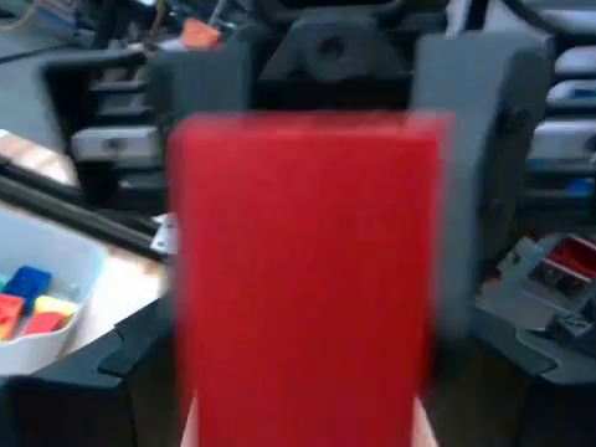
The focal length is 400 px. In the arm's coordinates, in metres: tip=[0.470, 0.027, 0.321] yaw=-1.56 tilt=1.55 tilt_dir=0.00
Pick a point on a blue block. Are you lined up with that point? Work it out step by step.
Blue block: at (26, 286)
Going straight down, the gripper lands at: (297, 297)
Offset right in the picture ≈ -0.174 m
Offset up in the picture ≈ 0.273 m
Picture right, in the arm's axes = (cos(yaw), sin(yaw)) = (cos(-1.56), sin(-1.56)) = (0.011, -1.000)
Picture up, in the arm's axes = (-sin(yaw), cos(yaw)) = (1.000, 0.011)
Move = offset right × picture right + offset up × picture up = -0.174 × (0.011, -1.000) + 0.273 × (1.000, 0.011) = (0.271, 0.177) m
Target = tip + move = (0.470, 0.027) + (0.271, 0.177) = (0.741, 0.204) m
Distance to move = √(0.271² + 0.177²) = 0.324 m
Lined up (within 0.02 m)? 0.324 ≥ 0.02, so no
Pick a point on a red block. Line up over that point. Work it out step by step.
Red block: at (46, 322)
Going straight down, the gripper lands at: (297, 297)
Offset right in the picture ≈ -0.129 m
Offset up in the picture ≈ 0.221 m (measured in the arm's xy plane; from this camera angle, the point appears below the landing spot)
Picture right, in the arm's axes = (cos(yaw), sin(yaw)) = (cos(-1.56), sin(-1.56)) = (0.011, -1.000)
Picture up, in the arm's axes = (-sin(yaw), cos(yaw)) = (1.000, 0.011)
Move = offset right × picture right + offset up × picture up = -0.129 × (0.011, -1.000) + 0.221 × (1.000, 0.011) = (0.220, 0.131) m
Target = tip + move = (0.470, 0.027) + (0.220, 0.131) = (0.690, 0.158) m
Distance to move = √(0.220² + 0.131²) = 0.256 m
Lined up before moving (within 0.02 m)? 0.256 ≥ 0.02, so no
